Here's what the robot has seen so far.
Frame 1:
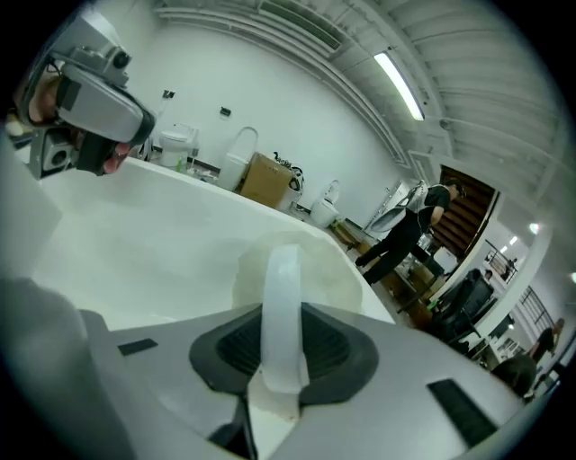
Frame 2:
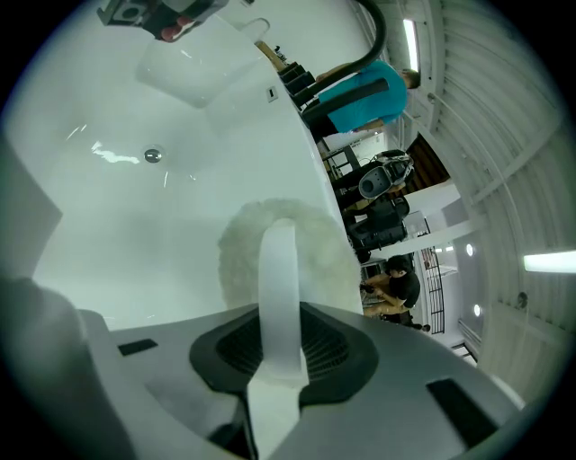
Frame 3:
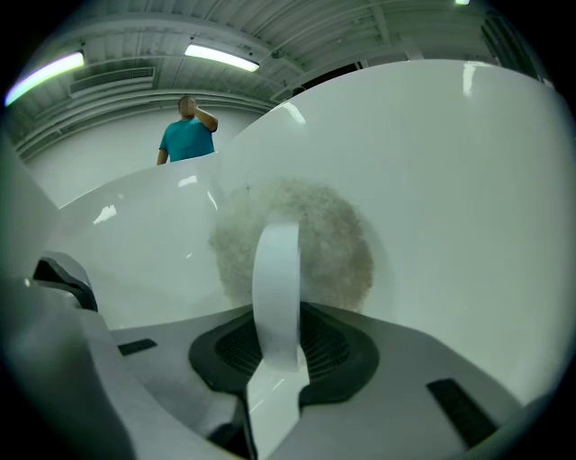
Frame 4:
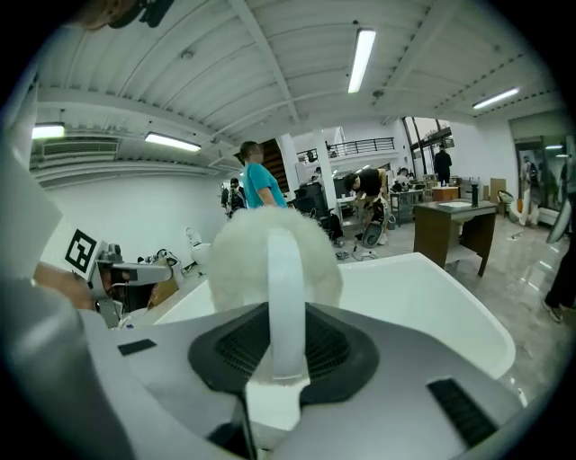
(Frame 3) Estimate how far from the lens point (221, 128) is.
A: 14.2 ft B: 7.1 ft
B
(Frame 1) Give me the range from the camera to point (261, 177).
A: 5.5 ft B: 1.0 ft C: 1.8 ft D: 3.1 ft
A
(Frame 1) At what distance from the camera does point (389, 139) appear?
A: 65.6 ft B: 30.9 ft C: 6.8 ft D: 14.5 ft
C
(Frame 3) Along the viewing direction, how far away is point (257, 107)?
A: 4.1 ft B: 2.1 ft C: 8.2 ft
C
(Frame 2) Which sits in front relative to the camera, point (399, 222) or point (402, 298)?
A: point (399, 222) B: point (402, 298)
B
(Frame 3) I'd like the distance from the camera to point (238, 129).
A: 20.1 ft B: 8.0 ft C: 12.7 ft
B
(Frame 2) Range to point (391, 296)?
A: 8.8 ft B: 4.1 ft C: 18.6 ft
B
